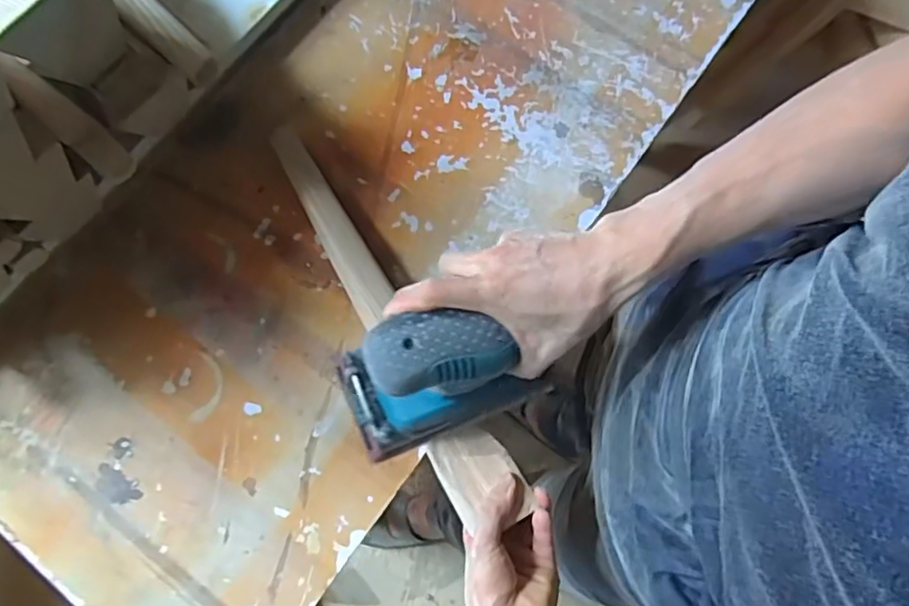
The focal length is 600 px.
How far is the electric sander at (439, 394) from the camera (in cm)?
47.1
